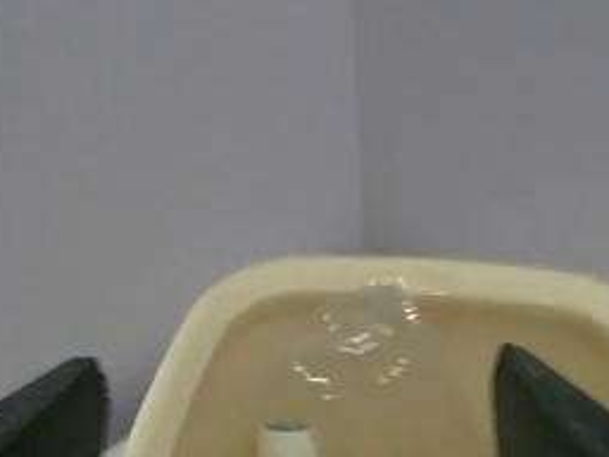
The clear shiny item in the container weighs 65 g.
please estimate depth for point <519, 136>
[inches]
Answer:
25.6 inches
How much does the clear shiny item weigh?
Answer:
65 g
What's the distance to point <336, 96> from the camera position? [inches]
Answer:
29.7 inches
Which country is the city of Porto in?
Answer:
Portugal
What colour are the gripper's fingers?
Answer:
The gripper's fingers are black.
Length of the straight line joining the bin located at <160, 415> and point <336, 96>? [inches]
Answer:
17.1 inches
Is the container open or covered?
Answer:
The container is open at the top.
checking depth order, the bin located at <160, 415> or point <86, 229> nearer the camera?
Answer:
the bin located at <160, 415>
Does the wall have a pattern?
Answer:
No, the wall looks plain, with only a vertical line where it changes shade.
